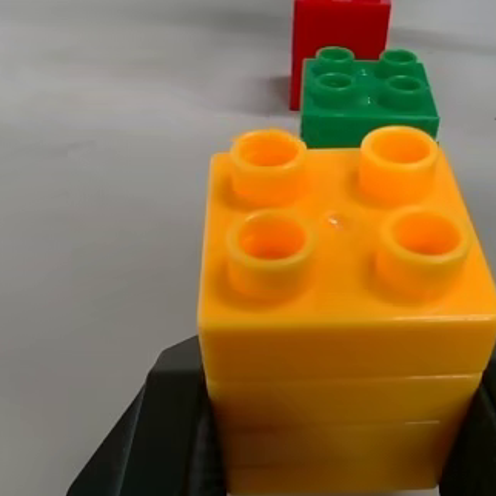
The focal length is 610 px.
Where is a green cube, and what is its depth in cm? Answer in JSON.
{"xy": [353, 97], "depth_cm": 14.4}
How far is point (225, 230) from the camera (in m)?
0.075
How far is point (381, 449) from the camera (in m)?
0.079
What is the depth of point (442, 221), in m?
0.070
